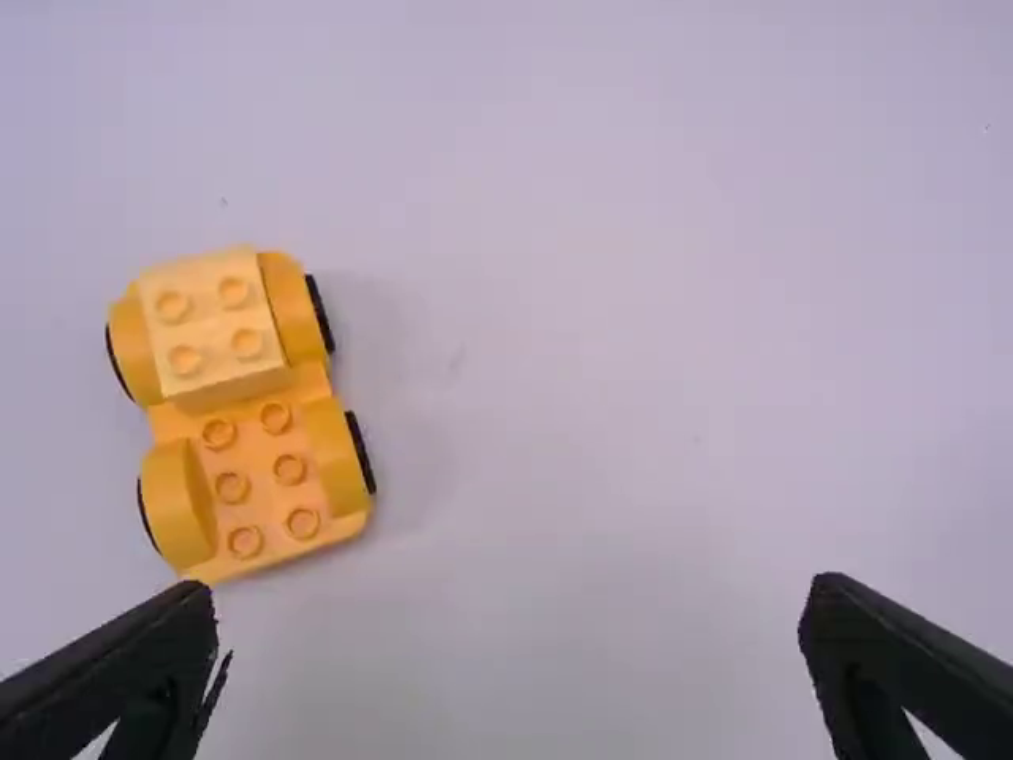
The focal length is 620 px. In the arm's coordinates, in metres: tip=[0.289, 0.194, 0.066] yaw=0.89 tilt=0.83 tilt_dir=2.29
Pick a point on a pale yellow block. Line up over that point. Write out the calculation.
Pale yellow block: at (204, 325)
Going straight down, the gripper lands at: (454, 617)
Gap right in the picture ≈ -0.073 m
Gap up in the picture ≈ 0.076 m
Picture right, in the arm's axes = (cos(yaw), sin(yaw)) = (cos(0.89), sin(0.89)) = (0.629, 0.777)
Picture up, in the arm's axes = (-sin(yaw), cos(yaw)) = (-0.777, 0.629)
Move = gap right · picture right + gap up · picture up = -0.073 · (0.629, 0.777) + 0.076 · (-0.777, 0.629) = (-0.105, -0.009) m
Goal = tip + move = (0.289, 0.194) + (-0.105, -0.009) = (0.184, 0.185) m
Distance to move = √((-0.105)² + (-0.009)²) = 0.105 m
Lined up before moving (within 0.02 m)? 0.105 ≥ 0.02, so no
